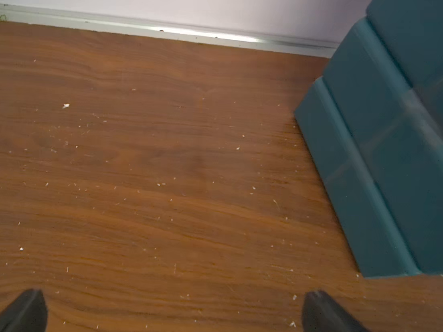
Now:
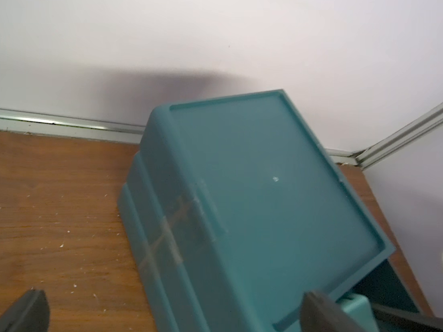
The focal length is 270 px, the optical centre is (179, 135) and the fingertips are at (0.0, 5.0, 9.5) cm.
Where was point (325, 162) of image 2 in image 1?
out of view
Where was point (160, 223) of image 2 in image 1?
[399, 99]
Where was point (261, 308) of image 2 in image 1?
out of view
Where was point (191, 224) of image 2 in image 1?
out of view
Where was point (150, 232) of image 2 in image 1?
[370, 122]
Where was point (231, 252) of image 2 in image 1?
out of view
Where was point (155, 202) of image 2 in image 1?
[392, 74]
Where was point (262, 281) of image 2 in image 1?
out of view
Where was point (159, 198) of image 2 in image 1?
[400, 66]
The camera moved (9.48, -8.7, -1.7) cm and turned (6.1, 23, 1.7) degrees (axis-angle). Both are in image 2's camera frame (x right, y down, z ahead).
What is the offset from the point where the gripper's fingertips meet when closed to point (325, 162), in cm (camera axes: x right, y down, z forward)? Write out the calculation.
In image 1: out of view, so can't triangulate
Depth by eye: about 29.9 cm
Right of the camera: about 16.2 cm
Down from the camera: about 2.8 cm
Offset = (right, down, depth) - fingertips = (16.2, 2.8, 29.9) - (0.0, 5.0, 9.5) = (16.2, -2.2, 20.4) cm
Between the fingers? no
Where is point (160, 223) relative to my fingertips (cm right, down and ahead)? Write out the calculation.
In image 1: (399, 99)
Lens distortion: small
With the camera's turn undone = (399, 99) rotated by (-6.1, -23, -1.7) degrees = (256, 129)
Disparity in x = 256 - 160 = 96 px
Pixels from centre = 256 - 179 = 77 px
Depth = (focal length * move right - pixels from centre * move ahead) / disparity = (270 * 9.48 - 77 * (-1.7)) / 96 = (2559.6 - (-130.9)) / 96 = 2690.5 / 96 = 28.0 cm
Right of the camera: about -2.1 cm
Down from the camera: about 8.5 cm
Offset = (right, down, depth) - fingertips = (-2.1, 8.5, 28.0) - (0.0, 5.0, 9.5) = (-2.1, 3.5, 18.5) cm
Between the fingers? no
